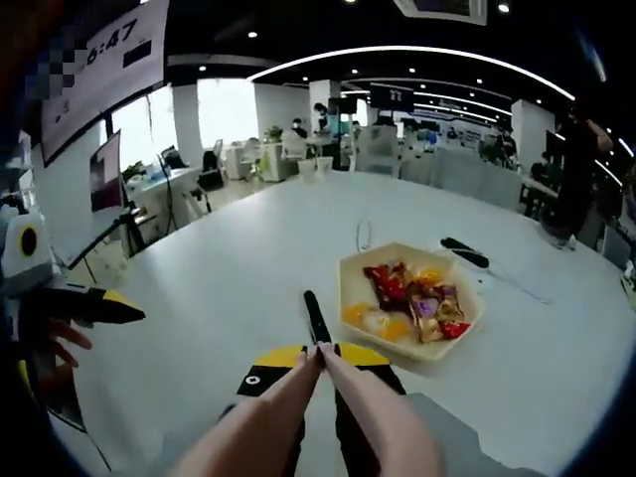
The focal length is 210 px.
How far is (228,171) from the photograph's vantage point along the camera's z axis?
13.927 feet

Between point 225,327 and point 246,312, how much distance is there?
0.04m

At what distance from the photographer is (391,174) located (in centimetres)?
188.1

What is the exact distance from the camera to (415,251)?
333 millimetres

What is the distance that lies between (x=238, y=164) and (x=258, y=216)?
4.18 m

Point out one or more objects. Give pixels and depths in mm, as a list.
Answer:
- white table (229, 268): 357 mm
- hexagonal tray (350, 320): 226 mm

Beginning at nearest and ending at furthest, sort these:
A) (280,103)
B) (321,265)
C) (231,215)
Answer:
(321,265), (231,215), (280,103)

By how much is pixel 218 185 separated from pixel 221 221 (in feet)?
5.75

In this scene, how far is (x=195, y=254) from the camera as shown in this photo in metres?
0.40

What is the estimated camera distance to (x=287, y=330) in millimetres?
247

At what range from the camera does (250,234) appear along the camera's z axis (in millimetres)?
466

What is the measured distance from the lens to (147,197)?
1354 mm

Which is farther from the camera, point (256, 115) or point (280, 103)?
point (280, 103)

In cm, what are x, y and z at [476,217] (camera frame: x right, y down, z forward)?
(49.0, -9.4, 53.4)

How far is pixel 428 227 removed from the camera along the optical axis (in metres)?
0.47

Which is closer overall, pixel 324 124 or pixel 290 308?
pixel 290 308

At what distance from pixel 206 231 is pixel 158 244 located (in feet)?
0.49

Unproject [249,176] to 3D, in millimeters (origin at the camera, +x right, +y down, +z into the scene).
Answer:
(-1578, -1543, 4250)
